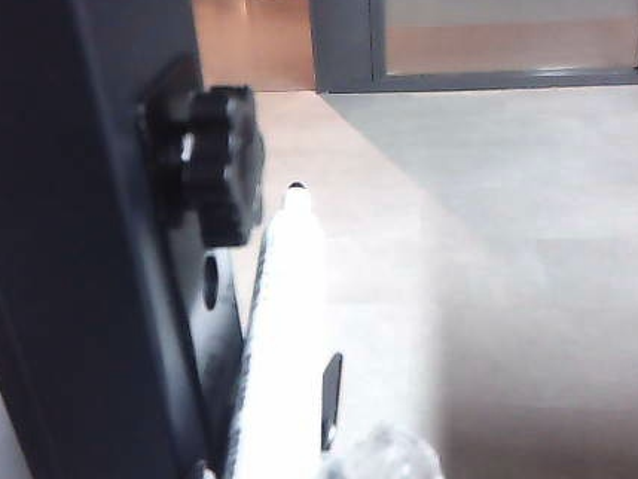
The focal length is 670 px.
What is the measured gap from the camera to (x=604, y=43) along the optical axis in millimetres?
2600

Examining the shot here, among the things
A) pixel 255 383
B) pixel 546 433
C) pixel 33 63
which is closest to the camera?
pixel 33 63

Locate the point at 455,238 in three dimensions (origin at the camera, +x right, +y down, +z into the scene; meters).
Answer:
(0.360, -0.002, 1.769)

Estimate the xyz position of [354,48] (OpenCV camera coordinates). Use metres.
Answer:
(0.144, -0.772, 2.703)

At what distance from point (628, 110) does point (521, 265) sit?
3.746ft

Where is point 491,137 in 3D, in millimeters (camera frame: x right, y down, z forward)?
(594, -351, 2306)

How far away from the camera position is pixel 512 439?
3.912 feet

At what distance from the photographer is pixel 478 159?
217.4 centimetres

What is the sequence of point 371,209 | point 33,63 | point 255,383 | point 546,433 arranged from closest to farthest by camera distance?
point 33,63, point 255,383, point 546,433, point 371,209

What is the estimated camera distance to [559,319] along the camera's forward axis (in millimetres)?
1454

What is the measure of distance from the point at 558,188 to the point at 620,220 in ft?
0.759

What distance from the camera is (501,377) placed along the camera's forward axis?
1.324 meters

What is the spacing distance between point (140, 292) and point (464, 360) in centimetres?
134.2

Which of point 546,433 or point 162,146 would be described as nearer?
point 162,146

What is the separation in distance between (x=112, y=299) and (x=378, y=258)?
1.637 m

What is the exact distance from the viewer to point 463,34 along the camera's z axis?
2650mm

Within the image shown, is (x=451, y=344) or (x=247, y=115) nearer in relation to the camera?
(x=247, y=115)

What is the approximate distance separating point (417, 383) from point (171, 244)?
1284 mm

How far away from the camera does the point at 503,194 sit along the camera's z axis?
1.961 m

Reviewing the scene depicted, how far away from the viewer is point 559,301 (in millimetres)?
1510

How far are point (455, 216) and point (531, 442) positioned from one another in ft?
2.635

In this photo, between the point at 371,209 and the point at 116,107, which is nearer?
the point at 116,107

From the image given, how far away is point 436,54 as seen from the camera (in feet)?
8.863
